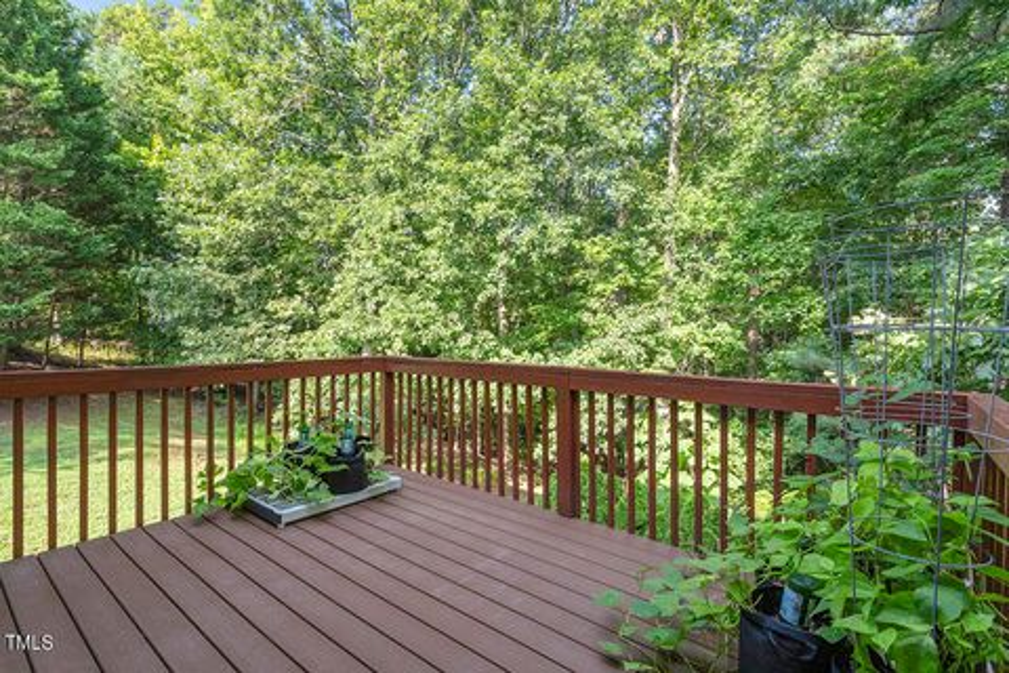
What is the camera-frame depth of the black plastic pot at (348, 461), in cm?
279.5
